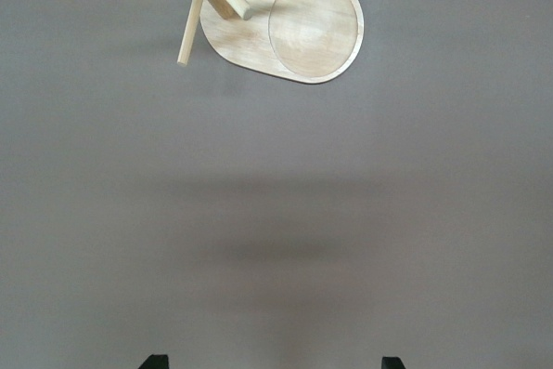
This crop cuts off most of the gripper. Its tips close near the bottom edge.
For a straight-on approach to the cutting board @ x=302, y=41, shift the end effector 0.5 inches right and 11.1 inches up.
